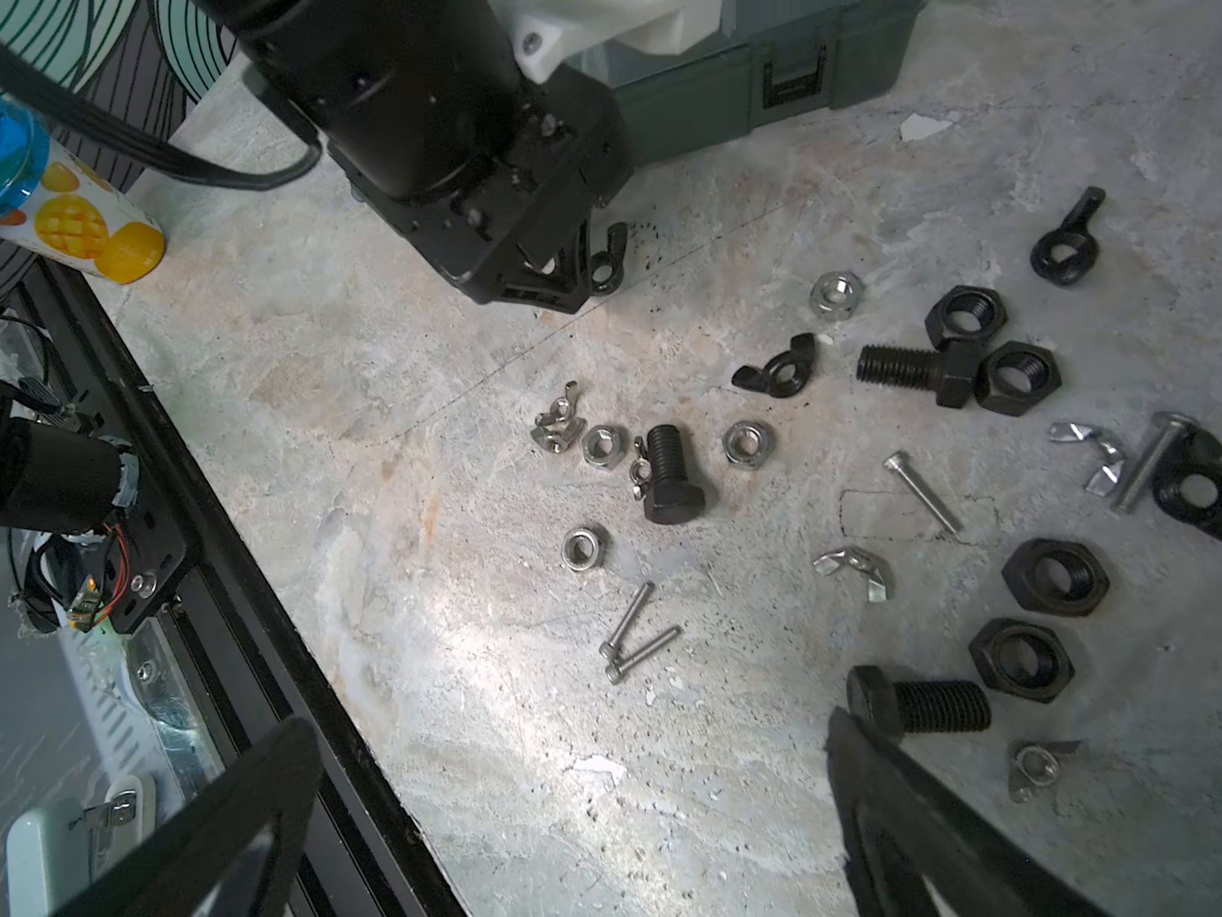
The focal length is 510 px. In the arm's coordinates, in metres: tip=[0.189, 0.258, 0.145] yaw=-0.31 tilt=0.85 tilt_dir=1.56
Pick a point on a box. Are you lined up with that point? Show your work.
Box: pixel (765, 70)
Going straight down, the gripper lands at: (661, 691)
Offset right in the image ≈ 0.069 m
Offset up in the image ≈ 0.259 m
Image right, in the arm's axes = (cos(yaw), sin(yaw)) = (cos(-0.31), sin(-0.31)) = (0.952, -0.305)
Image up, in the arm's axes = (-sin(yaw), cos(yaw)) = (0.305, 0.952)
Move = offset right * image right + offset up * image up = 0.069 * (0.952, -0.305) + 0.259 * (0.305, 0.952) = (0.145, 0.226) m
Goal = tip + move = (0.189, 0.258) + (0.145, 0.226) = (0.334, 0.484) m
Length of the move = sqrt(0.145^2 + 0.226^2) = 0.269 m
Lined up (within 0.02 m)? 0.269 >= 0.02, so no
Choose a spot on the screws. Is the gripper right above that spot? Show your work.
Screws: pixel (648, 649)
Going straight down, the gripper lands at: (661, 691)
Offset right in the image ≈ -0.004 m
Offset up in the image ≈ 0.016 m
Image right, in the arm's axes = (cos(yaw), sin(yaw)) = (cos(-0.31), sin(-0.31)) = (0.952, -0.305)
Image up, in the arm's axes = (-sin(yaw), cos(yaw)) = (0.305, 0.952)
Move = offset right * image right + offset up * image up = -0.004 * (0.952, -0.305) + 0.016 * (0.305, 0.952) = (0.001, 0.016) m
Goal = tip + move = (0.189, 0.258) + (0.001, 0.016) = (0.190, 0.274) m
Length of the move = sqrt(0.001^2 + 0.016^2) = 0.016 m
Lined up (within 0.02 m)? 0.016 < 0.02, so yes
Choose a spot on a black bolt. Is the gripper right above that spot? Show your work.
Black bolt: pixel (926, 708)
Going straight down, the gripper lands at: (661, 691)
Offset right in the image ≈ 0.094 m
Offset up in the image ≈ -0.001 m
Image right, in the arm's axes = (cos(yaw), sin(yaw)) = (cos(-0.31), sin(-0.31)) = (0.952, -0.305)
Image up, in the arm's axes = (-sin(yaw), cos(yaw)) = (0.305, 0.952)
Move = offset right * image right + offset up * image up = 0.094 * (0.952, -0.305) + (-0.001) * (0.305, 0.952) = (0.089, -0.030) m
Goal = tip + move = (0.189, 0.258) + (0.089, -0.030) = (0.278, 0.228) m
Length of the move = sqrt(0.089^2 + (-0.030)^2) = 0.094 m
Lined up (within 0.02 m)? 0.094 >= 0.02, so no
